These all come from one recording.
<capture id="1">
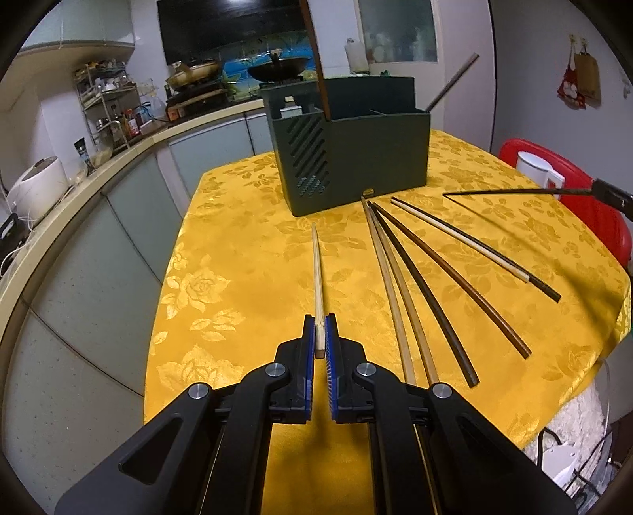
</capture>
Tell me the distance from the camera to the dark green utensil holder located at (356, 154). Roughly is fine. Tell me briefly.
Roughly 27 centimetres.
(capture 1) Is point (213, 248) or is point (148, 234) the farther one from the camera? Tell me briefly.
Probably point (148, 234).
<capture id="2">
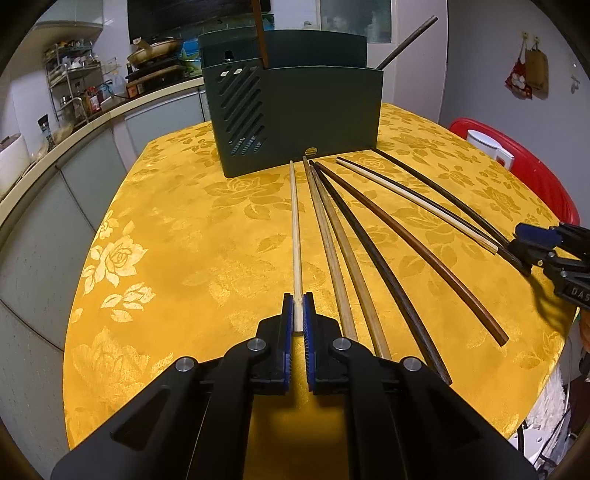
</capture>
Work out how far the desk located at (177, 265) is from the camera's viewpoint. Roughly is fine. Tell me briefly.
Depth: 16 centimetres.
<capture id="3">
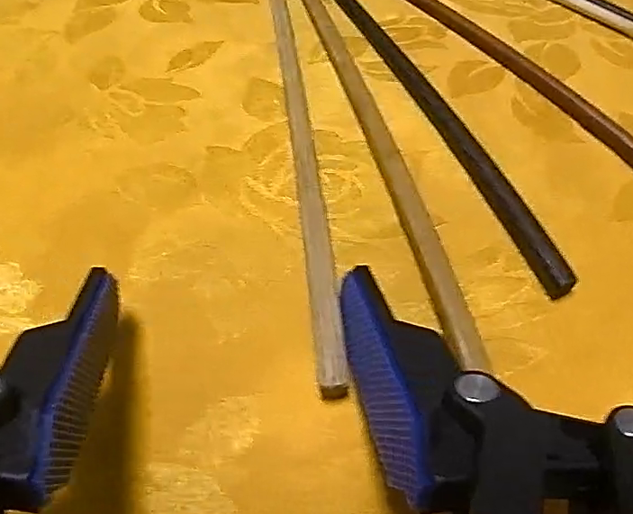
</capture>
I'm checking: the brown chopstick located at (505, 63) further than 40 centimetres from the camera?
Nope.
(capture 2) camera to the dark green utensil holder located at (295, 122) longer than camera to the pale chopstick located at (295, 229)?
Yep.
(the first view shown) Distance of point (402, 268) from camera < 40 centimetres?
Yep.
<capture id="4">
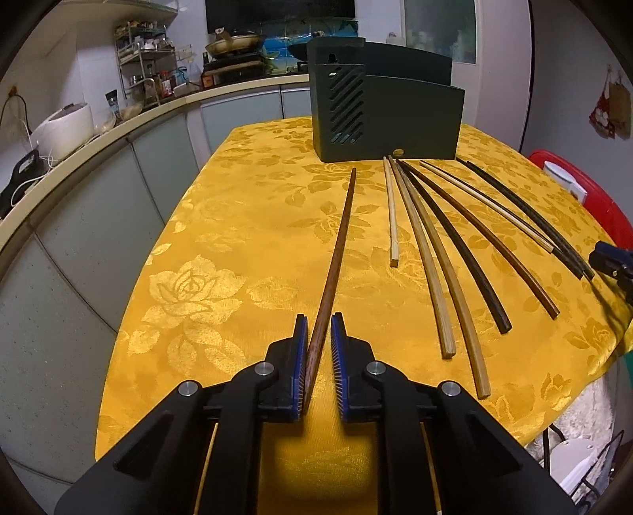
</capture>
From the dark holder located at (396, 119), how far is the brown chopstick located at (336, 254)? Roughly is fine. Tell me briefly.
The distance is about 21 centimetres.
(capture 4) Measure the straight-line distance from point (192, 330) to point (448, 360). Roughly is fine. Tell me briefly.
15 centimetres
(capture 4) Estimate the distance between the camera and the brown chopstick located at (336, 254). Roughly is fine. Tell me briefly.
Depth: 17 centimetres.
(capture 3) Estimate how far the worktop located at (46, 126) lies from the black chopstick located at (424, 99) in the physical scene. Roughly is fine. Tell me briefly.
Roughly 13 centimetres.
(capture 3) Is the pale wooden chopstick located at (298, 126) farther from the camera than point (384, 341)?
Yep.
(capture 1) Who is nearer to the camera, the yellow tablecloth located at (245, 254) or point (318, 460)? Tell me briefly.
Point (318, 460), I think.
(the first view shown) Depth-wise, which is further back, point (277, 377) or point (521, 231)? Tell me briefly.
The farther one is point (521, 231).
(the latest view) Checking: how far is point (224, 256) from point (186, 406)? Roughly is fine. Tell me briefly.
Estimated: 13 centimetres.
